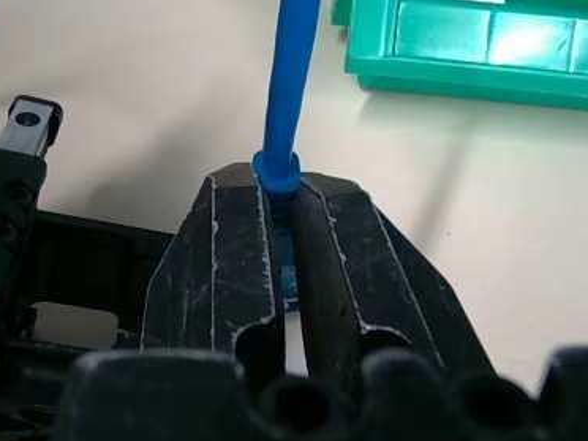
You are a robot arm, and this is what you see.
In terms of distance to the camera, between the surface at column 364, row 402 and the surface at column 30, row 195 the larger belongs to the surface at column 30, row 195.
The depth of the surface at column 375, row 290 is 3.0 inches.
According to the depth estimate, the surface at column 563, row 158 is 9.1 inches from the camera.
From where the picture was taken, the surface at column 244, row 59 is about 9.7 inches away.
